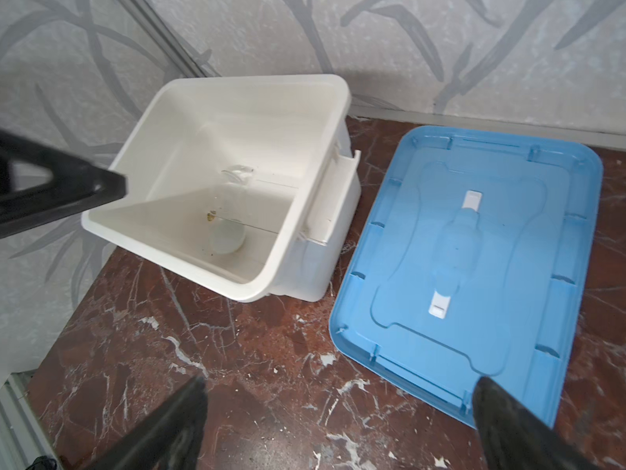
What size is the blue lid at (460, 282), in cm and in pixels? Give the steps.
Physical size ≈ 34.0 cm
Endpoints: (436, 407), (490, 132)
Apparent size = √((490 − 436)² + (407 − 132)²) = 280 px
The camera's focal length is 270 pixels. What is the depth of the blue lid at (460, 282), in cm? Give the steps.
Depth = focal length × physical size ÷ apparent size = 270 × 34.0 ÷ 280 = 32.8 cm
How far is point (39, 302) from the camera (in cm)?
55.6
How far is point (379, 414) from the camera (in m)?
0.310
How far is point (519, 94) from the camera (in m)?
0.367
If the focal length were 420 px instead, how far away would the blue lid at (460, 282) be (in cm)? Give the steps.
Depth = focal length × physical size ÷ apparent size = 420 × 34.0 ÷ 280 = 51.0 cm
